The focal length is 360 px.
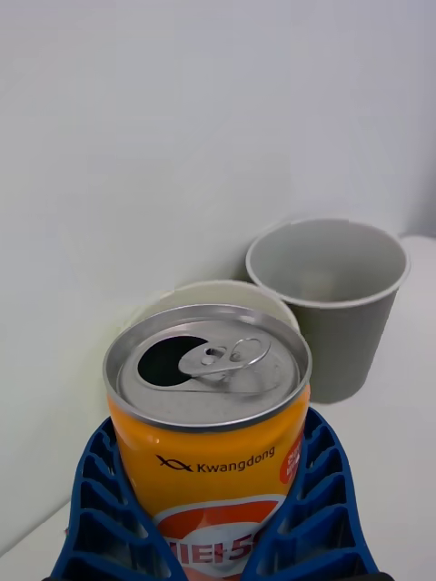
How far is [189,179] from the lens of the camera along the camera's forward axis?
1.369 ft

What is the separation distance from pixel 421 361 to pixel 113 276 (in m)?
0.518

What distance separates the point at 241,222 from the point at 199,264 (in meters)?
0.084

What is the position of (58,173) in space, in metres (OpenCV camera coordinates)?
(-0.147, -0.110, 0.329)

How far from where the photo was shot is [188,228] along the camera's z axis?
0.446 m

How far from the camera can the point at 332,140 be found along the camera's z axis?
21.14 inches

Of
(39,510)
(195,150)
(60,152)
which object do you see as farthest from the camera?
(39,510)

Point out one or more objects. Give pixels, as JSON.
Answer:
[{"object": "can", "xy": [212, 427]}]

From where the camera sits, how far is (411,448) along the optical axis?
19.41 inches

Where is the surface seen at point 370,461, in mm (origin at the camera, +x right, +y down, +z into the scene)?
(212, 234, 489)

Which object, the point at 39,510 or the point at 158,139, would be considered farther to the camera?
the point at 39,510

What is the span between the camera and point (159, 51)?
1.116 ft

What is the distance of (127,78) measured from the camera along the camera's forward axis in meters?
0.333

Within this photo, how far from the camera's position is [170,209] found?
1.368ft

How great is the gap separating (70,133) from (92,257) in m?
0.122

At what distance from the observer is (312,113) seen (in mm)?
492

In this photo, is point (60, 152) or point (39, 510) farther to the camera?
point (39, 510)

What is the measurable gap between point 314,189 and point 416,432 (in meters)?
0.391
